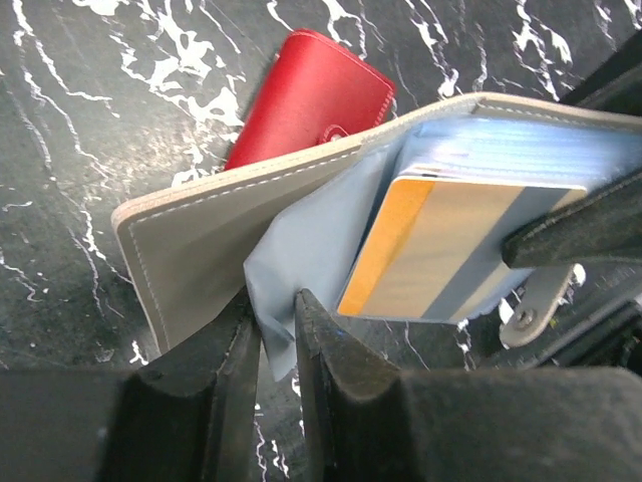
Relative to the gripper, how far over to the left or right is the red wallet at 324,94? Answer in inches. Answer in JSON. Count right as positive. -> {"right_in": 1.0}
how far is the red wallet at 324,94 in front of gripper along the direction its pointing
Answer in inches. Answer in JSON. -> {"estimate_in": 5.2}
